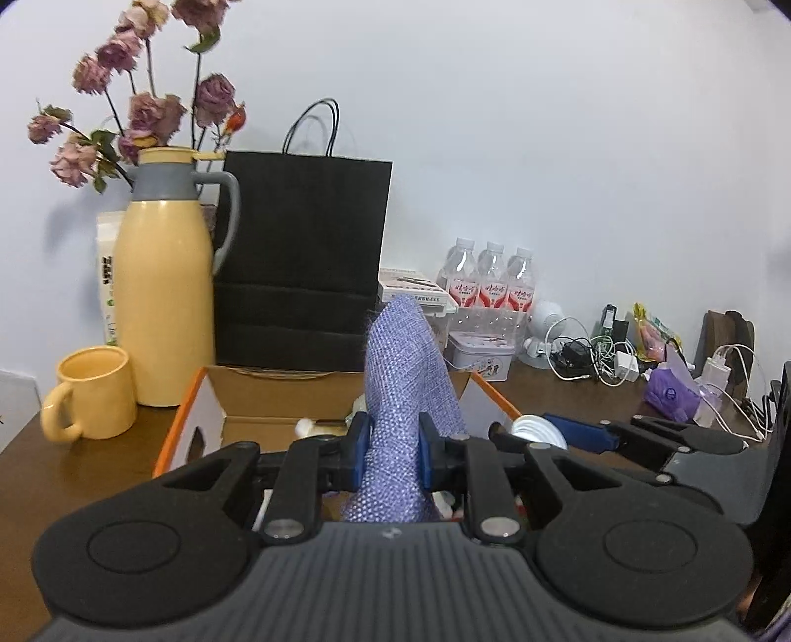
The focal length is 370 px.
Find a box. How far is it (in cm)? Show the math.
Pixel: (487, 355)
Endpoints: (448, 344), (510, 363)
Apparent span = √((510 − 448)² + (363 − 344)²) = 65 px
Actual span ≈ 11.3 cm
Distance from the camera = focal length × actual span / apparent span = 370 × 11.3 / 65 = 64.3 cm
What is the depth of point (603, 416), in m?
0.527
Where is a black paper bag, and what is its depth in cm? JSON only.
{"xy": [295, 286], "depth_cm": 53.2}
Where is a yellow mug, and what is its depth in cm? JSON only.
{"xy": [94, 388], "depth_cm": 28.7}
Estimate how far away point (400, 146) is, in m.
0.593
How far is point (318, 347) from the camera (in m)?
0.558
